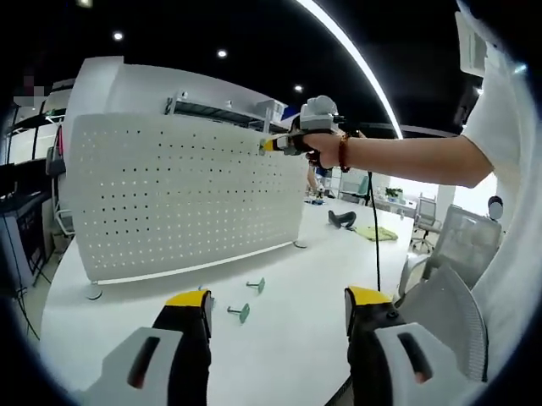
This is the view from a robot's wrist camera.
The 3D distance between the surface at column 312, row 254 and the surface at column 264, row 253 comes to seventeen centimetres.
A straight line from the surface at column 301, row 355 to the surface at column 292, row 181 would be fifty-one centimetres long.
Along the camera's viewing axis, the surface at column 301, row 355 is twenty-one centimetres out.
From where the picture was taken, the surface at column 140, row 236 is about thirty-one centimetres away.
